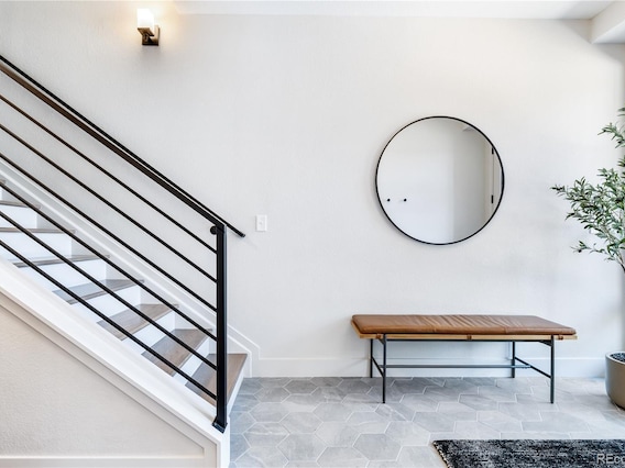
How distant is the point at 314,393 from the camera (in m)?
2.38

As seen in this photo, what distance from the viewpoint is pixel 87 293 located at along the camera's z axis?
6.53 ft

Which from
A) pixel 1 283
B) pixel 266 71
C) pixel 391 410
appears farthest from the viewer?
pixel 266 71

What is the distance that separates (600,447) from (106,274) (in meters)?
3.06

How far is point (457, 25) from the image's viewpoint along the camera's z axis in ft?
8.77

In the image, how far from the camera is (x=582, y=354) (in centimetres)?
271

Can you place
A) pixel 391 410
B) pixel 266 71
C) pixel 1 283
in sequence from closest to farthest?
pixel 1 283 < pixel 391 410 < pixel 266 71

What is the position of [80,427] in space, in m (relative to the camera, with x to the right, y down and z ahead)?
(-0.93, 0.78, 1.51)

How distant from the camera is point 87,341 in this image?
150 centimetres

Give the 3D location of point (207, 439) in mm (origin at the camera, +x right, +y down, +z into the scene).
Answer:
(-424, 834, 1505)

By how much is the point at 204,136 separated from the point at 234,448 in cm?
199

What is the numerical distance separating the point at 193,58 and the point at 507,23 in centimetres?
228

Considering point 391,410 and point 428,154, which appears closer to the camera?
point 391,410

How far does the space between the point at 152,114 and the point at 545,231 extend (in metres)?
2.97

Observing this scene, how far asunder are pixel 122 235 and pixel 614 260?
355 cm

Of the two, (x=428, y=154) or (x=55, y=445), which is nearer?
(x=55, y=445)

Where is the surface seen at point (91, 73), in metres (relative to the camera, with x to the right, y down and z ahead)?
(-1.57, -1.15, 2.66)

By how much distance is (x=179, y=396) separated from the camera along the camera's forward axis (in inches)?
61.6

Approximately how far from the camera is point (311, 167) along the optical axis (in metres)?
2.69

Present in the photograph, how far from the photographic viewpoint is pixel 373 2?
255 centimetres

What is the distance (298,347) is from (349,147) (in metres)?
1.50

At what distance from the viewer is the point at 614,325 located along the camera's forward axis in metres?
2.72

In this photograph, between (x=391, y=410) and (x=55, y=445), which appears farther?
(x=391, y=410)
